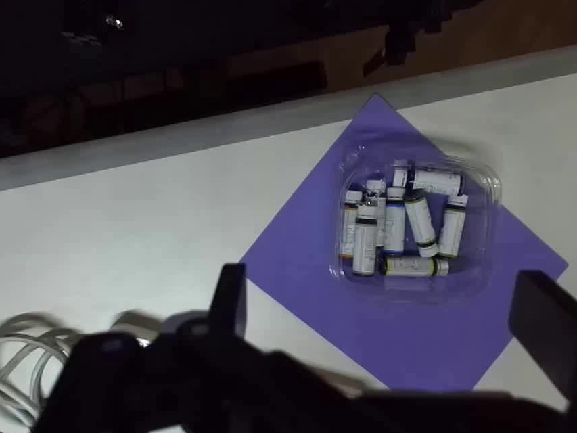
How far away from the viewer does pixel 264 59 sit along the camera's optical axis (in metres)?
1.242

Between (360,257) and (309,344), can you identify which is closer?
(360,257)

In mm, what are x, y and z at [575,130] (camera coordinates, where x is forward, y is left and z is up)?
(608, -349, 105)

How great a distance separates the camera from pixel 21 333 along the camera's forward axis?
512 mm

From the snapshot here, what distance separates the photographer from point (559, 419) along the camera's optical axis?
0.079 m

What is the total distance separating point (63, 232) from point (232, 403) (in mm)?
505

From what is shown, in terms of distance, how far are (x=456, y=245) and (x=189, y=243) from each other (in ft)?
0.996

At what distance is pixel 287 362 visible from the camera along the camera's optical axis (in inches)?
3.77

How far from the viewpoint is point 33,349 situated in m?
0.538

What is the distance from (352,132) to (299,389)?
1.662 ft

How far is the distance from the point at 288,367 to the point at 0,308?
1.799 feet

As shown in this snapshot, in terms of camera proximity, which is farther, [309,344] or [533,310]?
[309,344]

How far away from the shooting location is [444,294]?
58.8 cm

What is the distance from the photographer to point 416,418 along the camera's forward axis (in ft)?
0.293

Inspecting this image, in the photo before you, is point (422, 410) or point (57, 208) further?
point (57, 208)

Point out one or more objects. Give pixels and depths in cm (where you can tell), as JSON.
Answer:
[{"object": "clear plastic container", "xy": [479, 275]}, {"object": "purple sheet", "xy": [414, 349], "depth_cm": 60.0}, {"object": "pale counter", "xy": [90, 254], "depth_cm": 54.6}]

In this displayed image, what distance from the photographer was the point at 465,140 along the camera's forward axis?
1.938 feet

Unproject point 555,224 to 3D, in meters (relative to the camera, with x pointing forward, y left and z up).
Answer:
(0.613, -0.329, -0.010)
